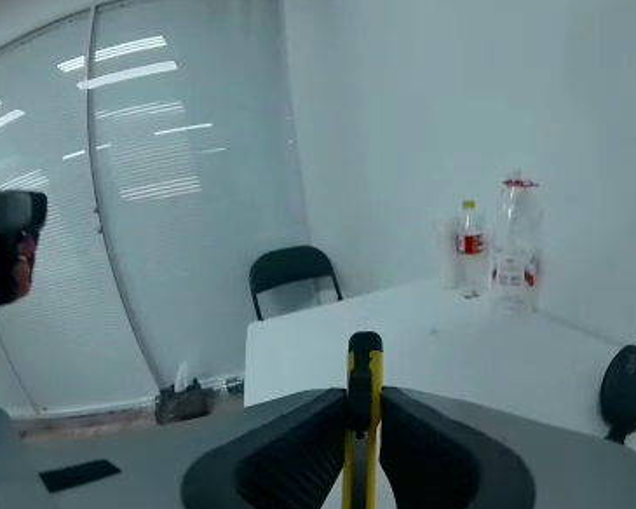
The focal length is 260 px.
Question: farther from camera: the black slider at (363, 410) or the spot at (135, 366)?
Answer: spot at (135, 366)

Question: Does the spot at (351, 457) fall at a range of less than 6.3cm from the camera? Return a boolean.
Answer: false

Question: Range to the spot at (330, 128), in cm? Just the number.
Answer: 143.6

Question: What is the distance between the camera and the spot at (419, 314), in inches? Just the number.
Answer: 22.5

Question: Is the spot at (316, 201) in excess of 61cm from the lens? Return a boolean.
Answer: true

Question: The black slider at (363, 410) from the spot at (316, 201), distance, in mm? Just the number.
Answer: 1436

